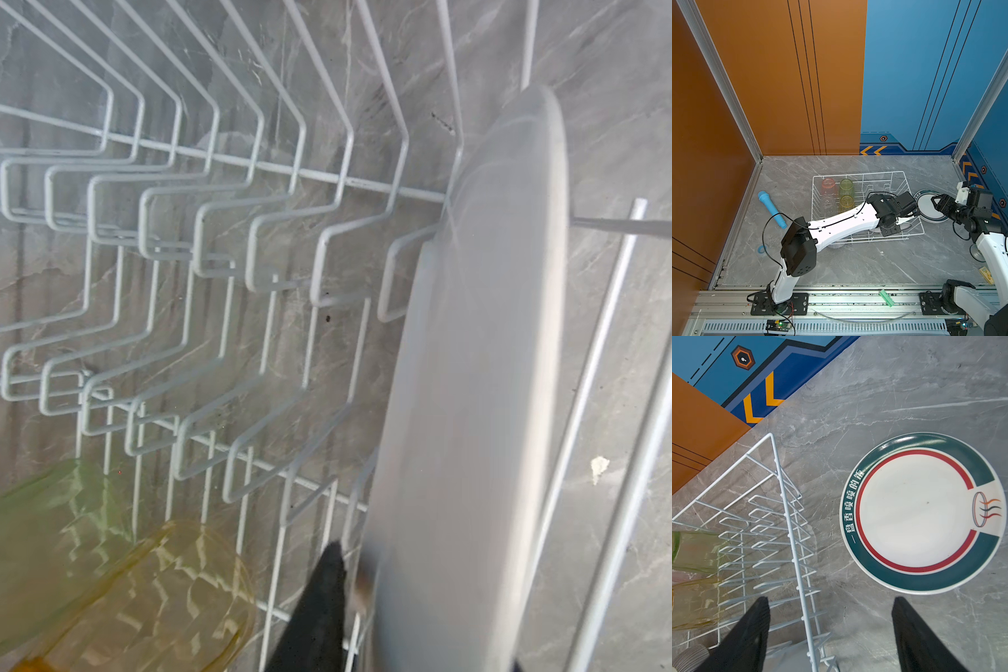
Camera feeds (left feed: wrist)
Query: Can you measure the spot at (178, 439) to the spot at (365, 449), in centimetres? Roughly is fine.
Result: 13 centimetres
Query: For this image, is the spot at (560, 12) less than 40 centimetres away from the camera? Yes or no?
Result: yes
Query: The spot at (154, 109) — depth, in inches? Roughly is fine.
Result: 11 inches
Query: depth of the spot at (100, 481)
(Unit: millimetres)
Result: 298 millimetres
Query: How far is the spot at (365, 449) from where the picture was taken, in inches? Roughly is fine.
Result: 10 inches
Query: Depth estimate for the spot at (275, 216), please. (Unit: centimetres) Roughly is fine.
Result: 25 centimetres
